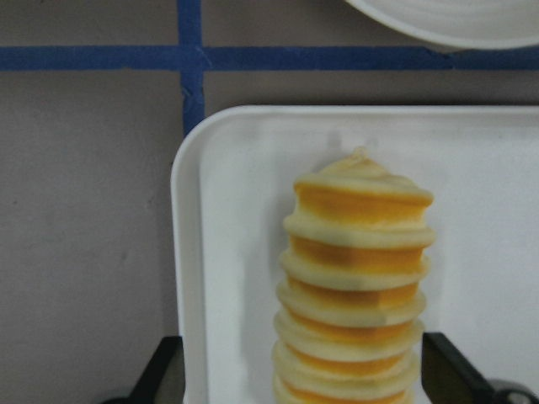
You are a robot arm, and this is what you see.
Q: State the distance between the gripper fingertips and the bread at (354,285). (in metres) Leave out the unit.
A: 0.034
